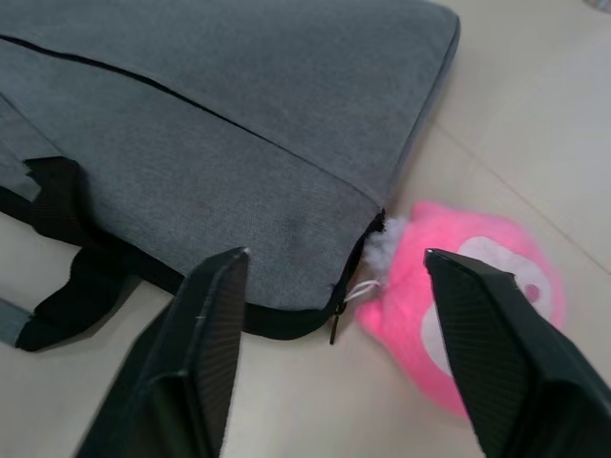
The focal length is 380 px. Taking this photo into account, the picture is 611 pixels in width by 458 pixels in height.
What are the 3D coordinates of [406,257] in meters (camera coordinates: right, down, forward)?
(0.051, 0.015, 0.188)

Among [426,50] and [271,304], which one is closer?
[271,304]

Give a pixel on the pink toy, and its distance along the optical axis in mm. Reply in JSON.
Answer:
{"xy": [409, 294], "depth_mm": 178}

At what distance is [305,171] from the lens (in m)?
0.199

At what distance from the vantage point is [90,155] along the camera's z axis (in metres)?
0.195

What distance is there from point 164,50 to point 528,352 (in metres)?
0.250

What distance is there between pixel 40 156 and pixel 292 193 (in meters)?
0.133

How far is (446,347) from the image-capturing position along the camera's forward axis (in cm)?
9.4

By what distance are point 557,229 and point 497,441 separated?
8.18 inches

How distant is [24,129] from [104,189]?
0.065 metres

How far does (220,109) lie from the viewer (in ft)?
0.693

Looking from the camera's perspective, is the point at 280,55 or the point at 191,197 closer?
the point at 191,197

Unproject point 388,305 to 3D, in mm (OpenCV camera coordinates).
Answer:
(41, 39, 183)

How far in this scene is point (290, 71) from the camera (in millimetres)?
230

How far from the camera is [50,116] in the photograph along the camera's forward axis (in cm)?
20.7

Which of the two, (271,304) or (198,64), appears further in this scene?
(198,64)

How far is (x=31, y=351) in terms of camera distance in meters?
0.193

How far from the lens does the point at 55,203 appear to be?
177 mm
